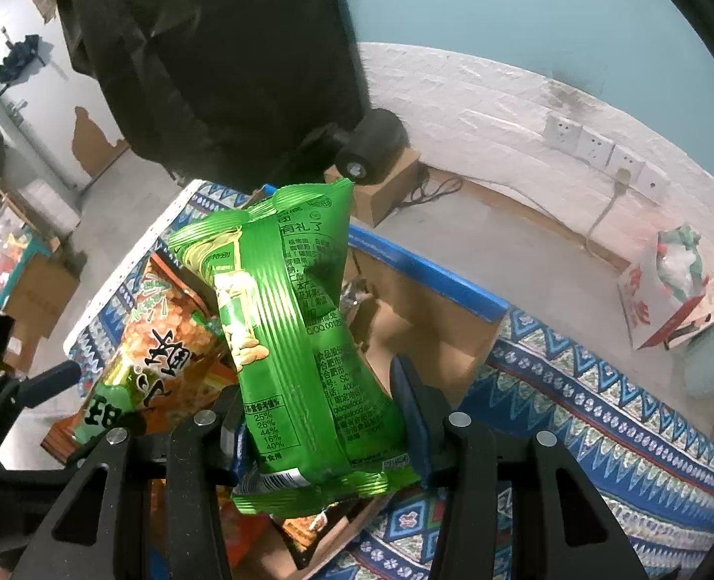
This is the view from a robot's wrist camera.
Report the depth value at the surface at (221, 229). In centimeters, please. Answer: 9.9 centimeters
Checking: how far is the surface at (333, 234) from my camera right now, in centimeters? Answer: 10.2 centimeters
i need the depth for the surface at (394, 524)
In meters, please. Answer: 0.197 meters
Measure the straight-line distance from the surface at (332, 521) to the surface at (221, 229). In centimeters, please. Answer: 17.7 centimeters
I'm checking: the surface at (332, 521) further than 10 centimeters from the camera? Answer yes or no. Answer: yes
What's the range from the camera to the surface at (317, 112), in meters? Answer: 0.673 meters
